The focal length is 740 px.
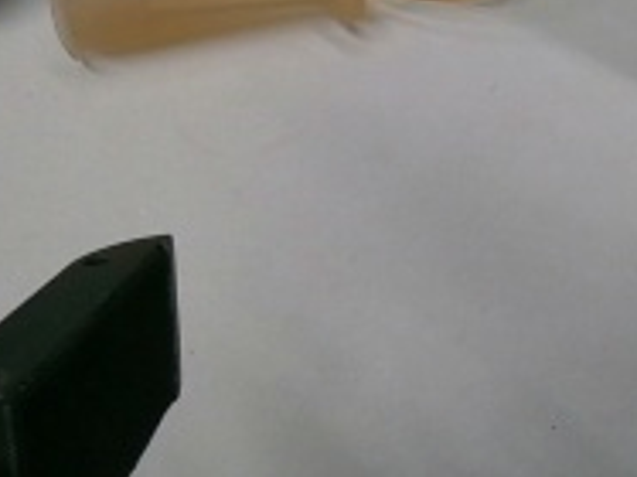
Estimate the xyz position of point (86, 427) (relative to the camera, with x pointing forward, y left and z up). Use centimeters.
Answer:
(7.2, 2.1, -1.8)

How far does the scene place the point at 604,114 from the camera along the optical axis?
6.52 inches

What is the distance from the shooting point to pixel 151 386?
0.08m

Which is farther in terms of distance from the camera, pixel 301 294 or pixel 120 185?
pixel 120 185

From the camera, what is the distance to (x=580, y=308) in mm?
140

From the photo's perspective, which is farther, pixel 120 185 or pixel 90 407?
pixel 120 185

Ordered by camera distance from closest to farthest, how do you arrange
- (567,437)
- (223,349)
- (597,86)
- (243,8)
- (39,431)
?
(39,431), (567,437), (223,349), (597,86), (243,8)

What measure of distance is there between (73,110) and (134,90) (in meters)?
0.02

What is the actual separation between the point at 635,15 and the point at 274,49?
9.4cm

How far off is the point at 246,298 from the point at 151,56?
83 millimetres

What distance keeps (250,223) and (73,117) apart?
0.06m

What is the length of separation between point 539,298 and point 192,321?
0.07 m

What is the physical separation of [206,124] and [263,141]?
1.7 cm

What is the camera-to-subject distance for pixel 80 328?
0.234ft

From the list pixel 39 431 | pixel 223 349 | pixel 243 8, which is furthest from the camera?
pixel 243 8

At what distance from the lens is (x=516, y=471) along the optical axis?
0.12m

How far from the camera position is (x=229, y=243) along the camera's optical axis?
0.532ft

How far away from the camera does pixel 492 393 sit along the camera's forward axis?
133 millimetres

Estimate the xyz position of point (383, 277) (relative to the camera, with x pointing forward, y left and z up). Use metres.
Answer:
(0.151, -0.013, -0.008)

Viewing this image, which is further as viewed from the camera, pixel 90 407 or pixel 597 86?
pixel 597 86

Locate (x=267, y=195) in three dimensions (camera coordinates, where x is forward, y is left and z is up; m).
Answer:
(0.168, 0.011, 0.010)

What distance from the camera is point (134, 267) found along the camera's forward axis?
0.268 ft

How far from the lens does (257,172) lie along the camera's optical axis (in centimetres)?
17.2
